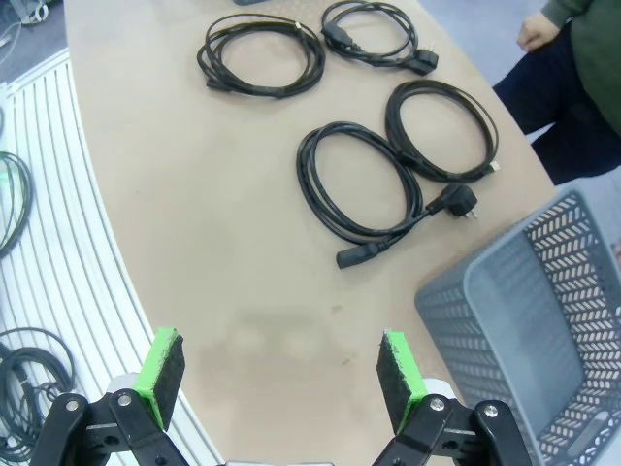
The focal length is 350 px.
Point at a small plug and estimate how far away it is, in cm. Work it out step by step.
Position in the image: (456, 198)
Edges: (451, 183), (451, 214)
Size in pixels = 214 − 183 = 31 px
True size ≈ 3.7 cm
Depth = focal length × true size / size in pixels = 350 × 3.7 / 31 = 41.8 cm
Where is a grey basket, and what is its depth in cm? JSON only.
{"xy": [522, 319], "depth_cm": 40.4}
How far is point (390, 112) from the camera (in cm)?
44.2
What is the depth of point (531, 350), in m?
0.396
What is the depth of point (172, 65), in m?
0.430
